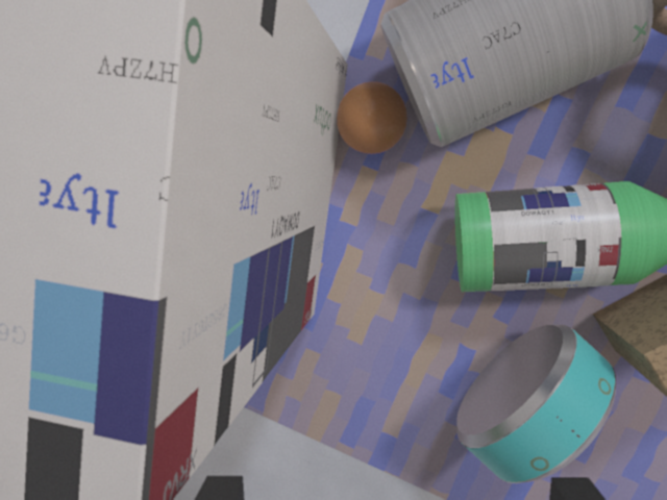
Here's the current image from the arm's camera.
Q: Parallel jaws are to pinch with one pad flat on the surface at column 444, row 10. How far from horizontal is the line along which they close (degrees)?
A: 61 degrees
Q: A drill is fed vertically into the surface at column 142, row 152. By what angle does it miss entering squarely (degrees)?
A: 0 degrees
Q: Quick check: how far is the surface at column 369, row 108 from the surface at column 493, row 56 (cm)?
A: 7 cm
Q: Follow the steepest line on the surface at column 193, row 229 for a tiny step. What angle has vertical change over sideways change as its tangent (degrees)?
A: 90 degrees
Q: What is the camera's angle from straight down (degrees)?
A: 12 degrees
